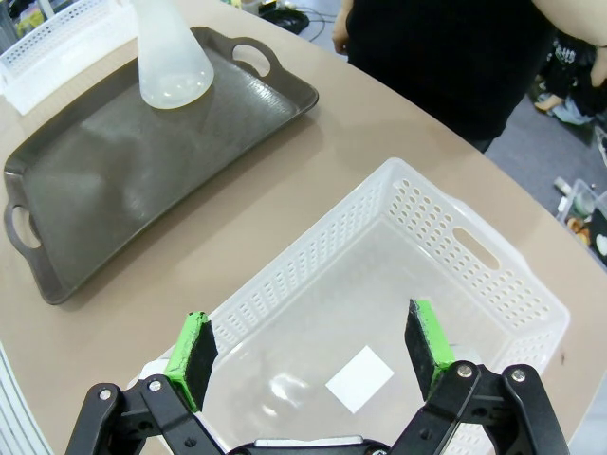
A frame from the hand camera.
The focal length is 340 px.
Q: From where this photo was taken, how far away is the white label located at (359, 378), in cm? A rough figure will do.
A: ~28 cm.
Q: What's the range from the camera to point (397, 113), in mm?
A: ~414 mm.
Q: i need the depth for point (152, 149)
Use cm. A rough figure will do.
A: ~39 cm.
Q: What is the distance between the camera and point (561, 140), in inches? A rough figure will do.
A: ~64 in.
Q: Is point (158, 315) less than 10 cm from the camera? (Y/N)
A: N.
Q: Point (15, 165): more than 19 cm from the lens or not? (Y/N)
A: Y.
